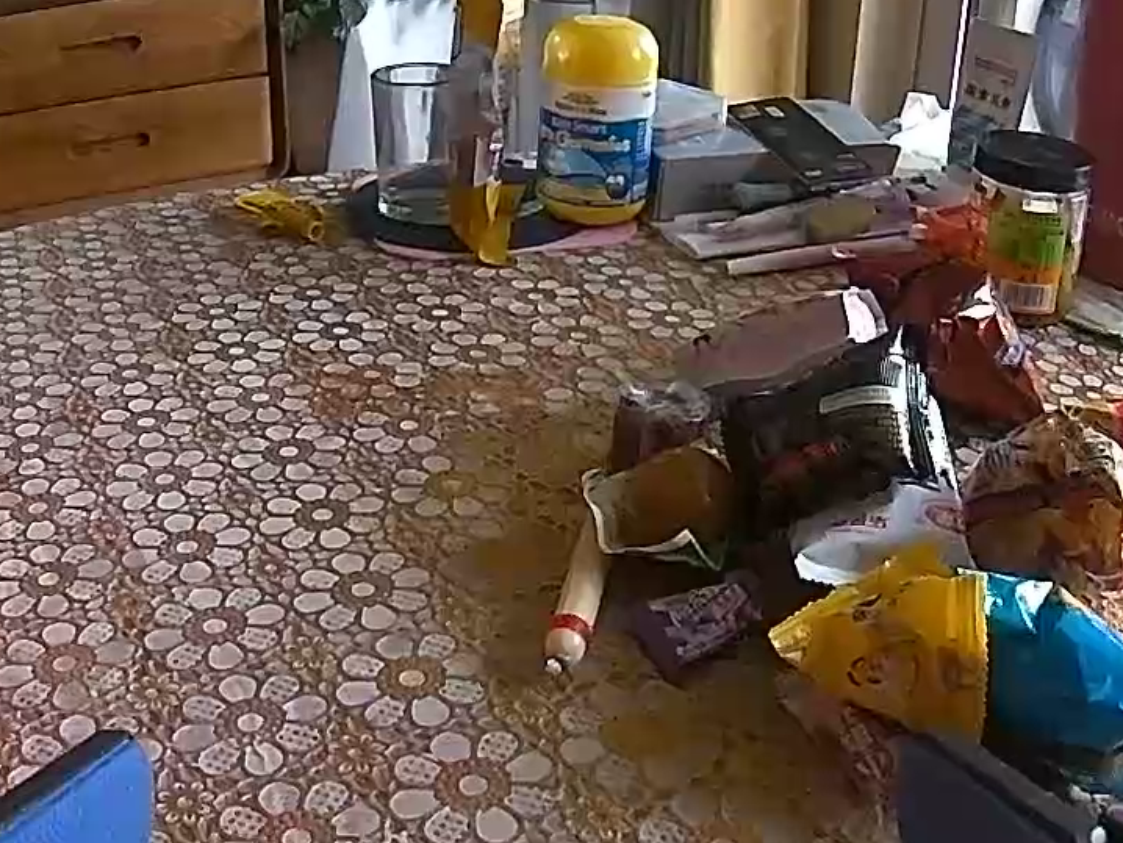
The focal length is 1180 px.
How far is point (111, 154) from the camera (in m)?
1.546
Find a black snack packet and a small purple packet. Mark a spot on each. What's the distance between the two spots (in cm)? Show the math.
Black snack packet: pixel (856, 426), depth ≈ 34.0 cm
Small purple packet: pixel (682, 631), depth ≈ 33.5 cm
Gap across the image ≈ 7.9 cm
Depth gap = 34.0 − 33.5 = 0.5 cm
Straight-line distance = √(gap across the image² + depth gap²) = √(7.9² + 0.5²) = 7.9 cm
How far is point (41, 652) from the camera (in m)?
0.329
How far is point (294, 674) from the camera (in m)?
0.326
